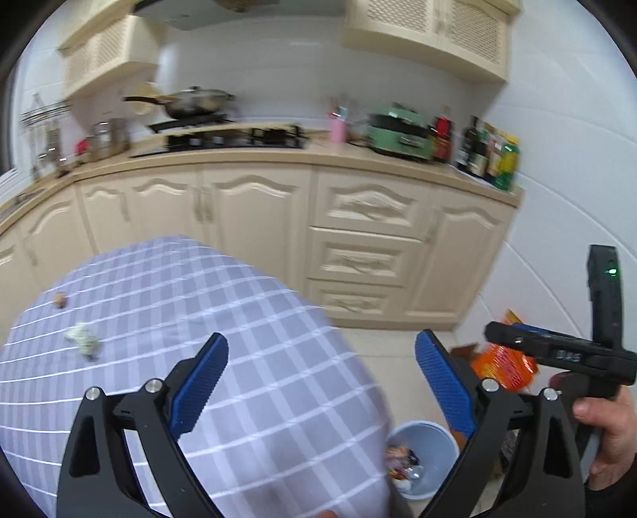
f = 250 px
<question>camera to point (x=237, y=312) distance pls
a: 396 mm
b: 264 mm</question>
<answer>b: 264 mm</answer>
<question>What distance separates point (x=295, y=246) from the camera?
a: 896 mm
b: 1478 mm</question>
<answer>a: 896 mm</answer>
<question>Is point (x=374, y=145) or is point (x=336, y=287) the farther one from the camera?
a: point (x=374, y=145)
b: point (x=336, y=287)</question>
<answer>b: point (x=336, y=287)</answer>
